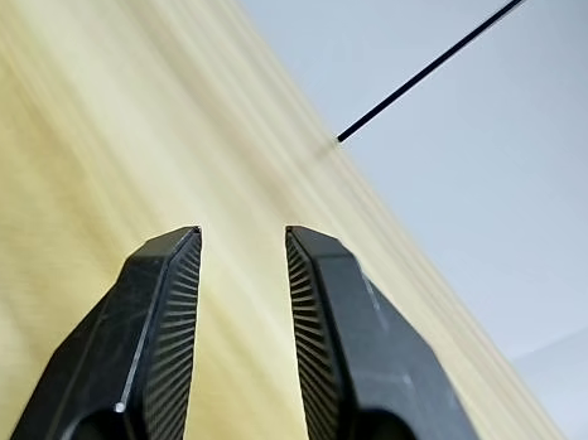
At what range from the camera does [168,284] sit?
0.225 feet

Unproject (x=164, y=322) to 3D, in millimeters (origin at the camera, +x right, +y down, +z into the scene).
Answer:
(-22, 18, 64)

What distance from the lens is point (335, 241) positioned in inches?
3.13

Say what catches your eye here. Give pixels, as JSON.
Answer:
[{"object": "thin black rod", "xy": [478, 32]}]

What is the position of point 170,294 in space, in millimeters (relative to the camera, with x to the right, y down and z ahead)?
(-23, 14, 68)

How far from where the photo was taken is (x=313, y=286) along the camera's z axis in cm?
6.6

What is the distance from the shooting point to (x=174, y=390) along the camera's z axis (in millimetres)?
70

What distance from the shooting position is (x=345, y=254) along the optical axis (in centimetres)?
7.5

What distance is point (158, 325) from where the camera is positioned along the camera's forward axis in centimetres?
6.2

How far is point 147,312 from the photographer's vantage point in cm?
6.2

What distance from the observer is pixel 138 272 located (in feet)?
0.23
